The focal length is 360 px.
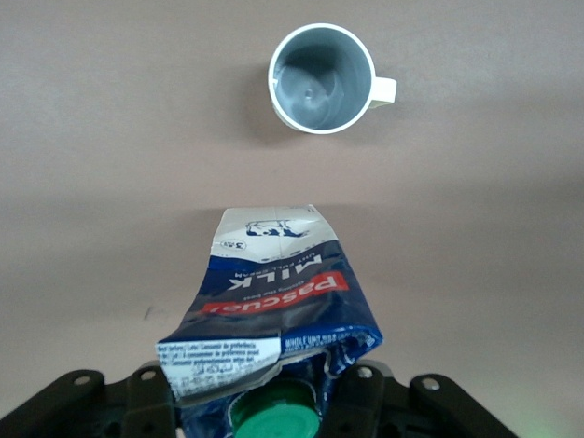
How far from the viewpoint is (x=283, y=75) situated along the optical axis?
354 millimetres

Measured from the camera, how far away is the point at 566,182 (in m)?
0.405

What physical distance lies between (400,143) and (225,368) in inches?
13.02

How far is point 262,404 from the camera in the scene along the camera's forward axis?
0.113 m

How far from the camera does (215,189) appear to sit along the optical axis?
38.1 centimetres

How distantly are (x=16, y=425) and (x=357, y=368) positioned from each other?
0.094 meters

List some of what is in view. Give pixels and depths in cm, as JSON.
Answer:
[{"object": "milk", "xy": [274, 300], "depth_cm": 13.2}]

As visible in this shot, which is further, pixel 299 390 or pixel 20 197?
pixel 20 197

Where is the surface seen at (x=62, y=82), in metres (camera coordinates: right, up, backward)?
(-0.221, 0.131, -0.348)

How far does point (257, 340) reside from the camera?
10.7 centimetres

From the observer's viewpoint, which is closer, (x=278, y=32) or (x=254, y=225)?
(x=254, y=225)

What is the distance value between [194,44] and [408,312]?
37.3 cm

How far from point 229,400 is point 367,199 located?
307mm

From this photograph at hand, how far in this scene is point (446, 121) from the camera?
0.380 m

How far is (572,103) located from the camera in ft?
1.262

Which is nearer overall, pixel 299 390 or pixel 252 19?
pixel 299 390

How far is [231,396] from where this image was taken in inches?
4.55

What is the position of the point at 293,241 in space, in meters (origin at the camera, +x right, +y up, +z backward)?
(0.001, -0.012, -0.193)
